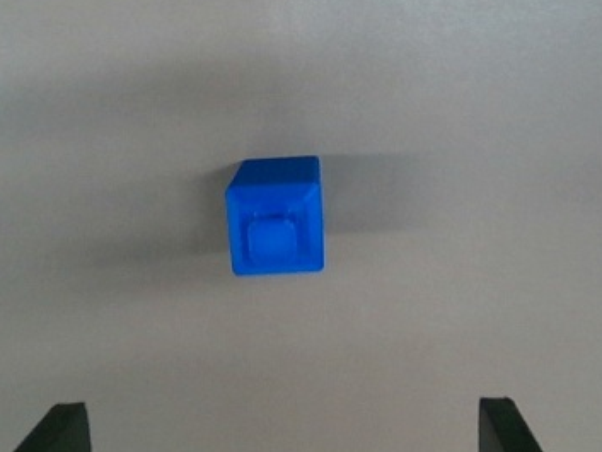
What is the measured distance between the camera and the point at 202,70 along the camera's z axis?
37.8 cm

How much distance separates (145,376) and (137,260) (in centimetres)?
7.8

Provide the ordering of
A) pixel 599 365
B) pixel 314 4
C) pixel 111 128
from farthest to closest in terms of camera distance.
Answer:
pixel 599 365
pixel 111 128
pixel 314 4

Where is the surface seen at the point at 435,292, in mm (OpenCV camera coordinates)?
(84, 41, 411)

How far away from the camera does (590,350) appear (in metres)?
0.419

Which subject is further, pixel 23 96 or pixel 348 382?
pixel 348 382

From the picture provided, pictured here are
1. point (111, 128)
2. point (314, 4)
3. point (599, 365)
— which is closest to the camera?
point (314, 4)

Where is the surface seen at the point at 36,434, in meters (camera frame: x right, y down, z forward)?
(-0.050, 0.039, 0.131)

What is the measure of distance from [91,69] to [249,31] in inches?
3.74

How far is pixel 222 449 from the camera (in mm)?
448

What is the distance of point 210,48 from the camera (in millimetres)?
374

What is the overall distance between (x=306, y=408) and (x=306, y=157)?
166 millimetres

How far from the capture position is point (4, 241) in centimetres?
41.3

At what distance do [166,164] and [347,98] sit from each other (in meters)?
0.115

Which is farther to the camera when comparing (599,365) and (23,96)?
(599,365)

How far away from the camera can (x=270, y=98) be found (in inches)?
14.99

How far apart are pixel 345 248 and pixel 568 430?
0.194 metres

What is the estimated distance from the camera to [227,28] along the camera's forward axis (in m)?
0.370

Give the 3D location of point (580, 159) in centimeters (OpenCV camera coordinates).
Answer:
(16.7, -4.0, 38.3)

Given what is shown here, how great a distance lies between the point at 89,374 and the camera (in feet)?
1.431

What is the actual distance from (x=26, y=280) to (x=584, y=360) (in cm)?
35.6

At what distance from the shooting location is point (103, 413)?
443mm

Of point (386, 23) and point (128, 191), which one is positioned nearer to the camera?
point (386, 23)
